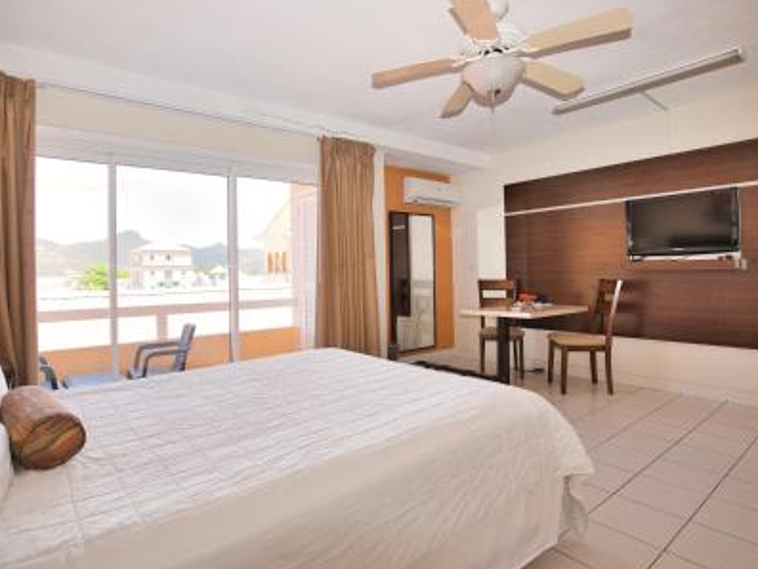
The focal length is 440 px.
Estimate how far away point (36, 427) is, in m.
1.289
